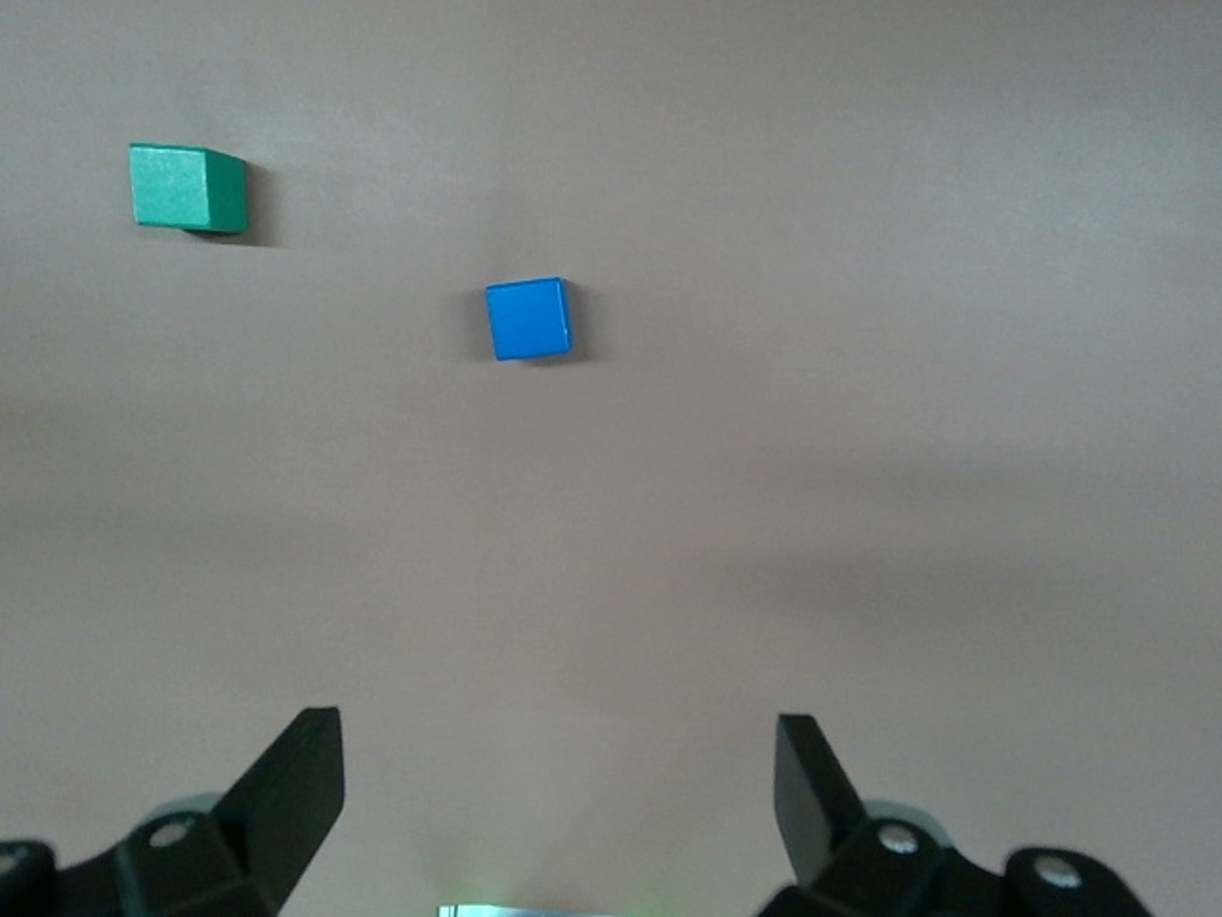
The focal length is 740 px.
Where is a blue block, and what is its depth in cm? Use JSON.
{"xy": [529, 318], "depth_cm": 48.8}
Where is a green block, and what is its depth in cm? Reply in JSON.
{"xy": [189, 186], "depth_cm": 46.4}
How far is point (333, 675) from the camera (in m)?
0.601
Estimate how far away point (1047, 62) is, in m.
0.492
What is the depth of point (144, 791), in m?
0.628
